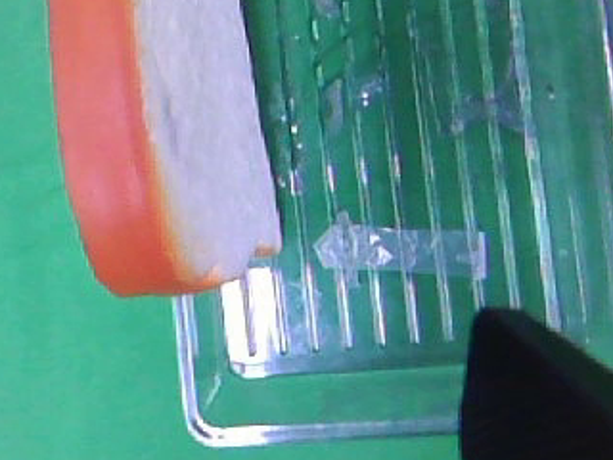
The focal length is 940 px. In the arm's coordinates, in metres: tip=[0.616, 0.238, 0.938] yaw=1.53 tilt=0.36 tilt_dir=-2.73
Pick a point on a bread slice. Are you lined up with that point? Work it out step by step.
Bread slice: at (165, 163)
Going straight down, the gripper lands at: (234, 243)
Error right in the picture ≈ -0.013 m
Error up in the picture ≈ 0.021 m
Picture right, in the arm's axes = (cos(yaw), sin(yaw)) = (cos(1.53), sin(1.53)) = (0.041, 0.999)
Picture up, in the arm's axes = (-sin(yaw), cos(yaw)) = (-0.999, 0.041)
Move = error right × picture right + error up × picture up = -0.013 × (0.041, 0.999) + 0.021 × (-0.999, 0.041) = (-0.022, -0.012) m
Goal = tip + move = (0.616, 0.238) + (-0.022, -0.012) = (0.594, 0.226) m
Length of the move = √((-0.022)² + (-0.012)²) = 0.025 m
Lined up (within 0.02 m)? 0.025 ≥ 0.02, so no
